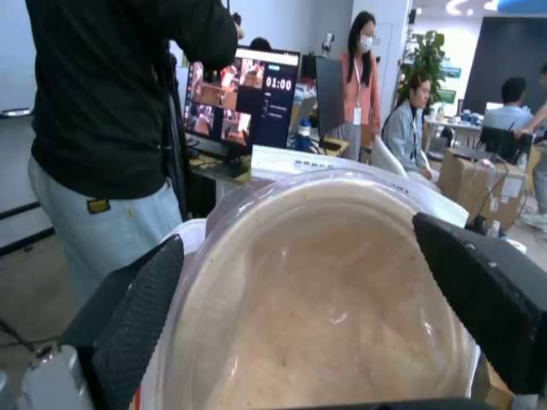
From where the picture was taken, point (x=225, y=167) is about 4.6ft away.
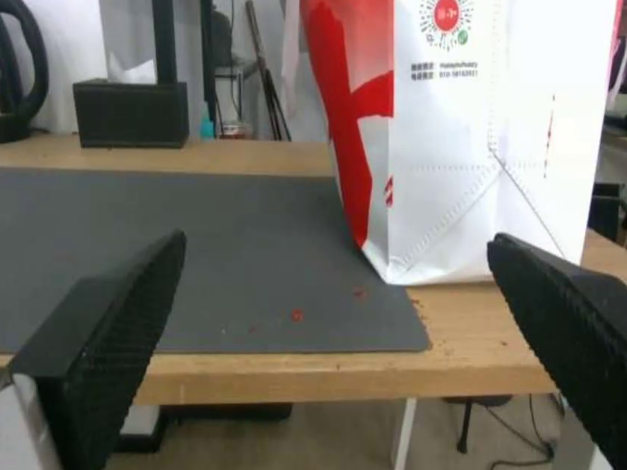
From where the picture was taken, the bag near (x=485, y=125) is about 1.0ft away.
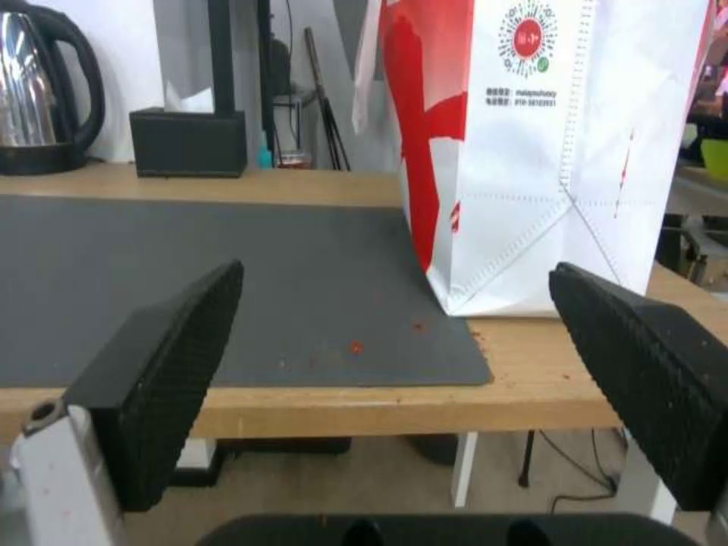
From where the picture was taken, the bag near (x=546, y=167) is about 1.0ft away.
